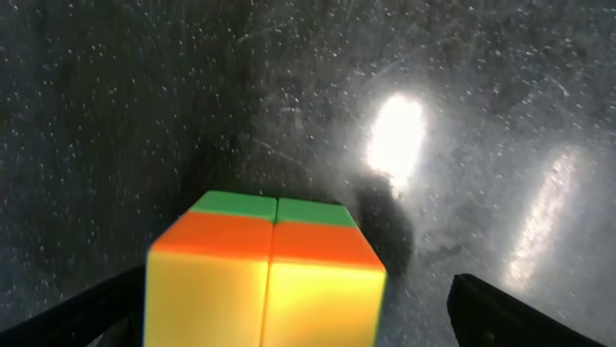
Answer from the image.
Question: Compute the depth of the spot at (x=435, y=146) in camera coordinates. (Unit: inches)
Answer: 4.7 inches

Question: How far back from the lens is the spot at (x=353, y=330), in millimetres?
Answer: 72 millimetres

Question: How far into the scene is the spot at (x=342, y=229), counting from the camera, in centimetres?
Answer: 9.4 centimetres

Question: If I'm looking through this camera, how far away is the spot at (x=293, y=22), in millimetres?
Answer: 109 millimetres

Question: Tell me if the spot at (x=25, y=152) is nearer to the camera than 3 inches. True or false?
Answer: False

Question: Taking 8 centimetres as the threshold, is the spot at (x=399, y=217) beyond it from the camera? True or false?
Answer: True

